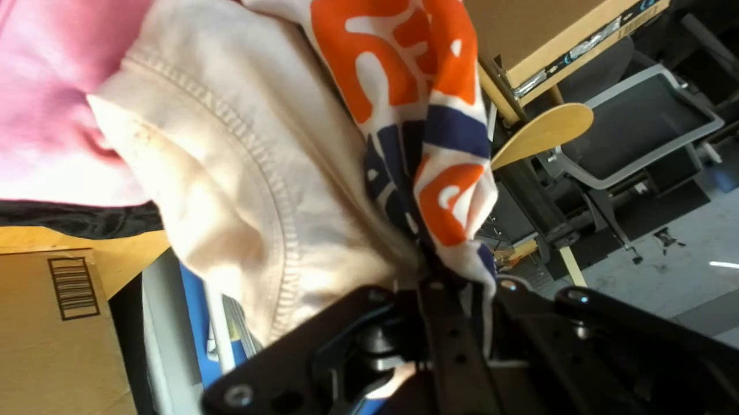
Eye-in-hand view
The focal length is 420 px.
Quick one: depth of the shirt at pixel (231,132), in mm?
Around 149mm.
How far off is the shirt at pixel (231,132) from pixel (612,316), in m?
Estimated: 0.131m.
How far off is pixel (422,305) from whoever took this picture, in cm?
The depth is 11.7cm.
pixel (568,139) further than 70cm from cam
yes
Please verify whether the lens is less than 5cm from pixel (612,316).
no
